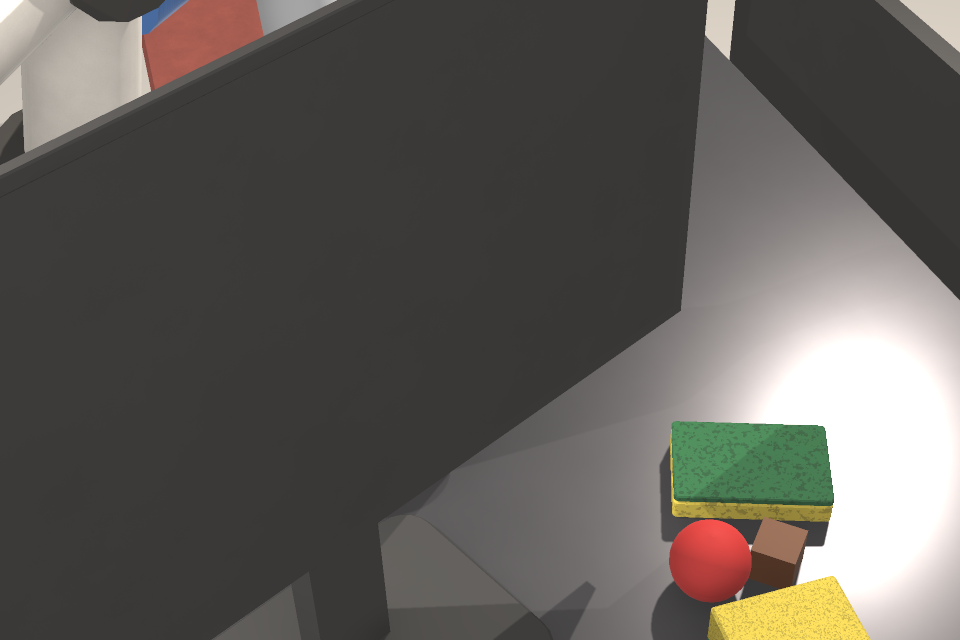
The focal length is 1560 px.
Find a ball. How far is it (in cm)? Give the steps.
Location: (710, 560)
Edge pixels: (681, 531), (739, 589)
Apparent size = √((739 - 681)² + (589 - 531)²) = 82 px
Physical size ≈ 5.5 cm
Depth = focal length × physical size / apparent size = 1560 × 5.5 / 82 = 104.6 cm
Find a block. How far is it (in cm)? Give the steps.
Location: (777, 553)
Edge pixels: (767, 583), (786, 524)
Apparent size = √((786 - 767)² + (583 - 524)²) = 62 px
Physical size ≈ 4.3 cm
Depth = focal length × physical size / apparent size = 1560 × 4.3 / 62 = 108.2 cm
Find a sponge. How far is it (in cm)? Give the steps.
Location: (750, 471)
Edge pixels: (671, 469), (830, 473)
Apparent size = √((830 - 671)² + (473 - 469)²) = 159 px
Physical size ≈ 11.5 cm
Depth = focal length × physical size / apparent size = 1560 × 11.5 / 159 = 112.8 cm
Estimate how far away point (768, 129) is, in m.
1.474
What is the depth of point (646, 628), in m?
1.075
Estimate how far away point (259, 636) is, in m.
1.066
